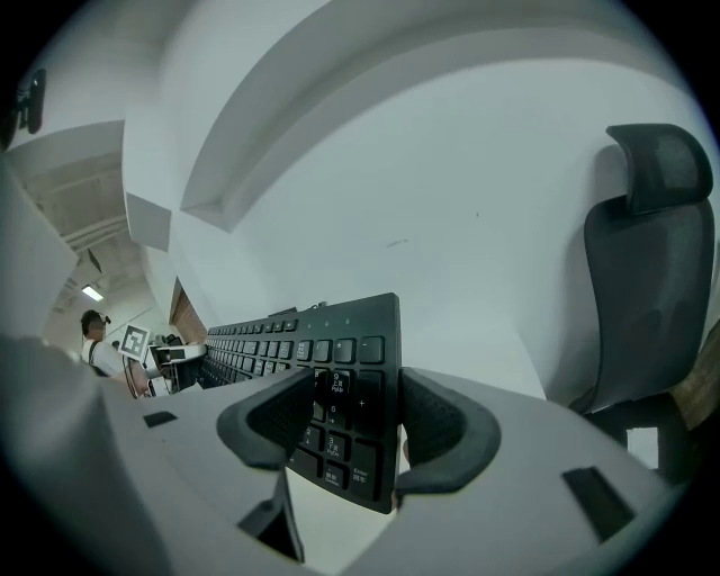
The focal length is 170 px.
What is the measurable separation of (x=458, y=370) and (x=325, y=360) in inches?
13.77

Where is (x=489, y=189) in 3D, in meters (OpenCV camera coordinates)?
(0.258, -0.188, 0.262)

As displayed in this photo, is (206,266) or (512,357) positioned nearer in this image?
(512,357)

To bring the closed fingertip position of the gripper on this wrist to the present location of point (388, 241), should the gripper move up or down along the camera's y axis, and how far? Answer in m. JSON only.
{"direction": "up", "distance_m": 0.154}

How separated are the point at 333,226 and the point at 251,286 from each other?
0.445 m

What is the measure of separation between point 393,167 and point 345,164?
11.0cm

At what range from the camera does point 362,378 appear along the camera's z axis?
9.8 centimetres

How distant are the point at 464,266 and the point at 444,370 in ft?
0.790

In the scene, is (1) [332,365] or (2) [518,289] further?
(2) [518,289]

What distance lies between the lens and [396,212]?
1.157 ft

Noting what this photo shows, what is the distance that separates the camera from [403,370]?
0.307 ft

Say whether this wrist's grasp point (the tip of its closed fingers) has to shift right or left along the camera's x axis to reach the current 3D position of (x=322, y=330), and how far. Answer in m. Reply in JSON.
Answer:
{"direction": "left", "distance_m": 0.020}

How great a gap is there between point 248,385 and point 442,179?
0.409m

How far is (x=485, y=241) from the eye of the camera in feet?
1.008

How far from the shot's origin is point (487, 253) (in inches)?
12.42

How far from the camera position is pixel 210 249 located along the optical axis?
507 mm

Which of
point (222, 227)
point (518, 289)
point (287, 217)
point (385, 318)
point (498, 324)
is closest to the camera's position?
point (385, 318)

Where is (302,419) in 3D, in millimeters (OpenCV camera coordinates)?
(-36, 85, 89)

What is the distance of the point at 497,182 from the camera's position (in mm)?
250

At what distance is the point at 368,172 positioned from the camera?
13.24 inches

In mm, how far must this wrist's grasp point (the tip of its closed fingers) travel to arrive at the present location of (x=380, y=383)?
24

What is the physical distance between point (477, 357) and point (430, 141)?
0.473 meters

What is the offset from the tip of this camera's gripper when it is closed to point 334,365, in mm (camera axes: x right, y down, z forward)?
(-10, 1, 1)

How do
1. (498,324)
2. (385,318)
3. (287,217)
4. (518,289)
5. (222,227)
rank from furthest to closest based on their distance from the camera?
(222,227)
(287,217)
(498,324)
(518,289)
(385,318)

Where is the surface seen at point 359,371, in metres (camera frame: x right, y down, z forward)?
(0.000, 0.055, 0.100)

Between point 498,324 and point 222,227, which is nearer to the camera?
point 498,324

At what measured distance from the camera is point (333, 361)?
0.355 feet
